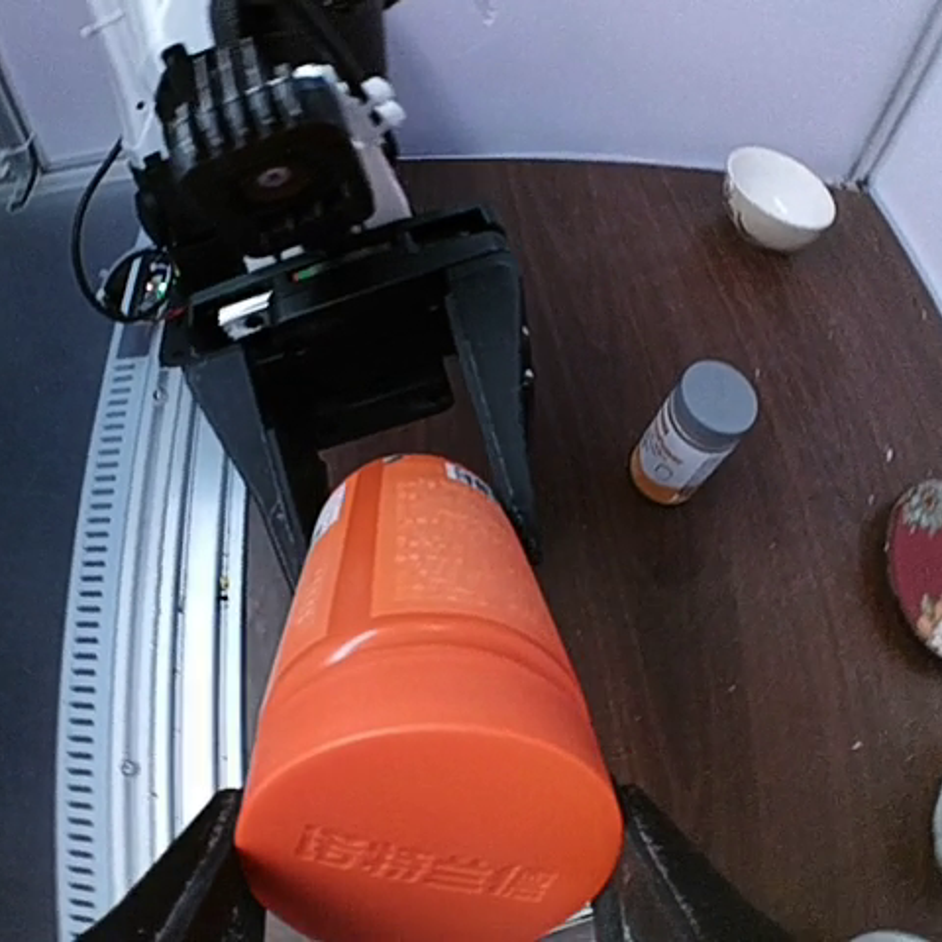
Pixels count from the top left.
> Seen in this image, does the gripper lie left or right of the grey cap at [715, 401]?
left
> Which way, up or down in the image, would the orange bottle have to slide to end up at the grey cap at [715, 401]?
up
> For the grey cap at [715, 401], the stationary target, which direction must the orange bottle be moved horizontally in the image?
right
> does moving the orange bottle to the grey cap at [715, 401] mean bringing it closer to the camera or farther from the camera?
farther
